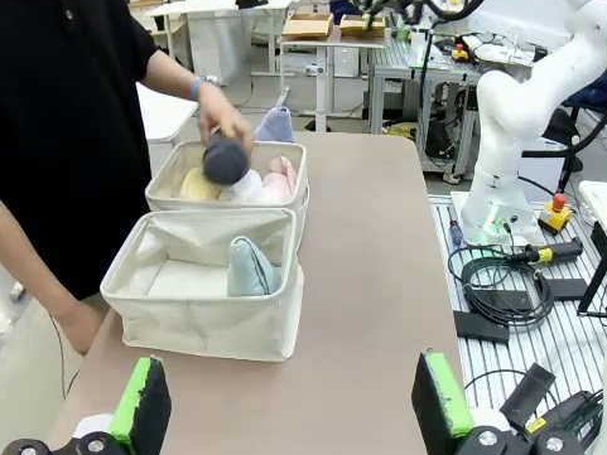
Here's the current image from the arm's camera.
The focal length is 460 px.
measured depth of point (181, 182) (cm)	97
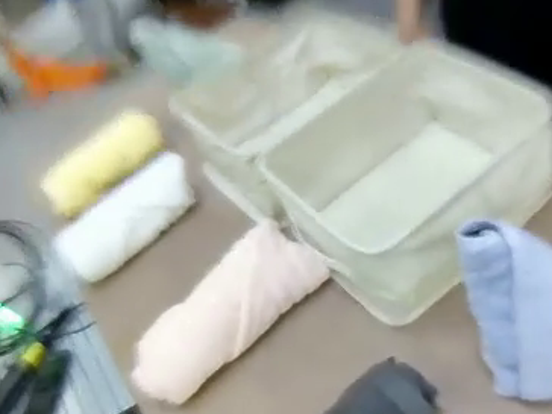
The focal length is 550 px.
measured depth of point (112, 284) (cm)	77
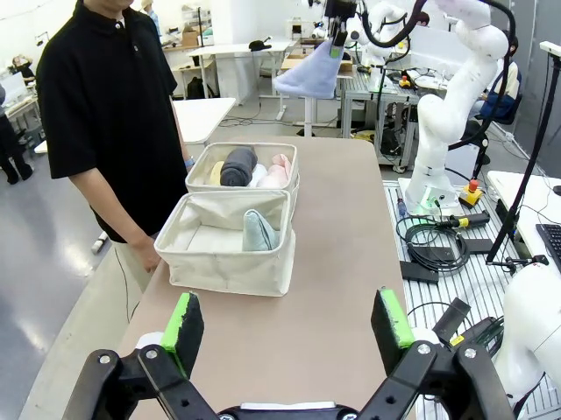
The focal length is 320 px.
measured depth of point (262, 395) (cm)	51
